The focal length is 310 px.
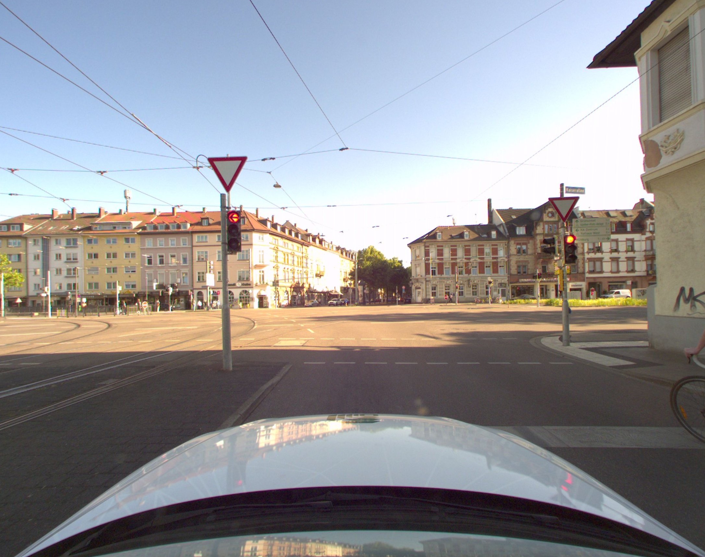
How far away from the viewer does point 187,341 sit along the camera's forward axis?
1044 centimetres

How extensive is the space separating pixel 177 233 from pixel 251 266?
48.9 feet

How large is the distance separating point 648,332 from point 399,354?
6.06 m

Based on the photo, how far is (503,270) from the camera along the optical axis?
2301 inches

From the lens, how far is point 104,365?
6.80 m

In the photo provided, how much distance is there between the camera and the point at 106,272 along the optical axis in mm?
58385

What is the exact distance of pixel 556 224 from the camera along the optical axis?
6045 cm

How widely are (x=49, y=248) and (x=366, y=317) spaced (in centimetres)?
6932

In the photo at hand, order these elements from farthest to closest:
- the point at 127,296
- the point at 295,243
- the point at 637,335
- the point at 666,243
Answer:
1. the point at 295,243
2. the point at 127,296
3. the point at 637,335
4. the point at 666,243

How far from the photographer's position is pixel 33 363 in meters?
7.20

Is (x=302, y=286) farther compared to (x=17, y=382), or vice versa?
(x=302, y=286)

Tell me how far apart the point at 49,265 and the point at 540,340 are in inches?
3104

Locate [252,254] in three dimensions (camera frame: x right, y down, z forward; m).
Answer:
(-18.42, -4.20, 58.07)

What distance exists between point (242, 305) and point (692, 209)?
5806cm

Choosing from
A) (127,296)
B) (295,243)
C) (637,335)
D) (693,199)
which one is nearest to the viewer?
(693,199)

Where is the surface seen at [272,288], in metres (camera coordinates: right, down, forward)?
(-15.41, 1.98, 60.49)

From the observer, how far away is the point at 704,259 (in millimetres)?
6636

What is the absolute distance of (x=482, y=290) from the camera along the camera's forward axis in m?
57.6

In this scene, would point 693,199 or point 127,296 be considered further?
point 127,296

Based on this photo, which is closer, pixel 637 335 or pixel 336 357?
pixel 336 357

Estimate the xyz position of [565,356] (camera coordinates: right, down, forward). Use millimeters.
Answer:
(5238, 1890, 7717)

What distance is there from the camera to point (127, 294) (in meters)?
57.8

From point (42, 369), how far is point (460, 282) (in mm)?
57515
